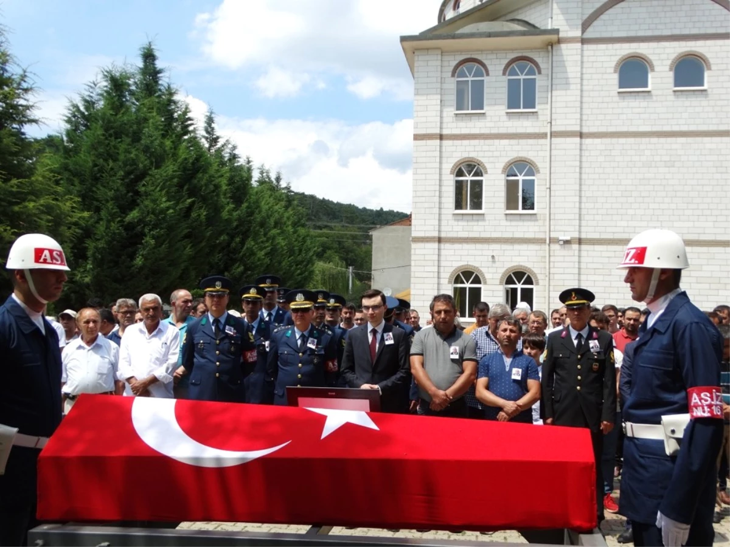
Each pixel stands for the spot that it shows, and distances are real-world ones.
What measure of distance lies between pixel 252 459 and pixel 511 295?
24.6 meters

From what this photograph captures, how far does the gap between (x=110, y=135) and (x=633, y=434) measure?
65.1 feet

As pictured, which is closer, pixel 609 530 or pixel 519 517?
pixel 519 517

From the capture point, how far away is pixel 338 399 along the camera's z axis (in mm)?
4012

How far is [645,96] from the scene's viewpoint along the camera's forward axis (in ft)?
85.5

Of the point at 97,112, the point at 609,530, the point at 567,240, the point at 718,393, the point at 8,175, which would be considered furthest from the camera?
the point at 567,240

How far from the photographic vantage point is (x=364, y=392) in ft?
13.2

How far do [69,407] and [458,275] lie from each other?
21.6 metres

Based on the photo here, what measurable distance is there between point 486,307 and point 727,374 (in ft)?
12.1

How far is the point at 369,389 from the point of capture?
402 centimetres

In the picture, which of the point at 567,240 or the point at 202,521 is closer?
the point at 202,521

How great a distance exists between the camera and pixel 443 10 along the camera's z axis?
37.3 meters

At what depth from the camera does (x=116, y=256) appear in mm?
19688

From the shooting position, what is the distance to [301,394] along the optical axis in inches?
163

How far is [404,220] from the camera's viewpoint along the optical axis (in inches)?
2410

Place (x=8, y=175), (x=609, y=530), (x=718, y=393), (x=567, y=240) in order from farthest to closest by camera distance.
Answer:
(x=567, y=240) → (x=8, y=175) → (x=609, y=530) → (x=718, y=393)

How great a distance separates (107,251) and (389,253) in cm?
3971

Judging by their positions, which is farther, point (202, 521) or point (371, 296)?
point (371, 296)

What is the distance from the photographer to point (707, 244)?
2569 cm

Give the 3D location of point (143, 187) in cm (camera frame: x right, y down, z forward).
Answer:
(-653, -253, 2025)

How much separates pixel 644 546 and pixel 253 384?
18.4 ft

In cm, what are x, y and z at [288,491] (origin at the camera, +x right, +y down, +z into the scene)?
(-34, 98, 309)

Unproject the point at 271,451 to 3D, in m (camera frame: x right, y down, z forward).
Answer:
(-0.43, 0.82, 3.16)
